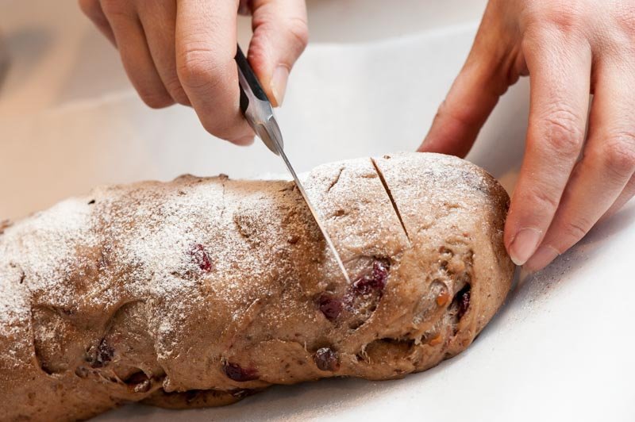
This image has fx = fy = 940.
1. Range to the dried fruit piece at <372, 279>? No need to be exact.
0.29m
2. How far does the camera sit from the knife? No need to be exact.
0.31m
